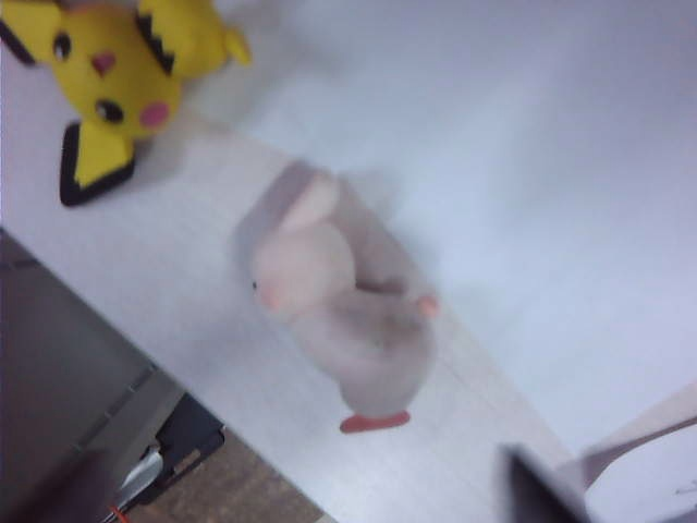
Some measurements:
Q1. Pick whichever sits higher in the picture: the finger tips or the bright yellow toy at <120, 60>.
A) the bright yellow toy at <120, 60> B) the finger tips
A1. A) the bright yellow toy at <120, 60>

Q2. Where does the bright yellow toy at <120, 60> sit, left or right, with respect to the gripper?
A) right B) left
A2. B) left

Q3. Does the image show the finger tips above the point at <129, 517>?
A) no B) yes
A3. B) yes

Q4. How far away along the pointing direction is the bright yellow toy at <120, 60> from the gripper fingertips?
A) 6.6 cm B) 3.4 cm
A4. A) 6.6 cm

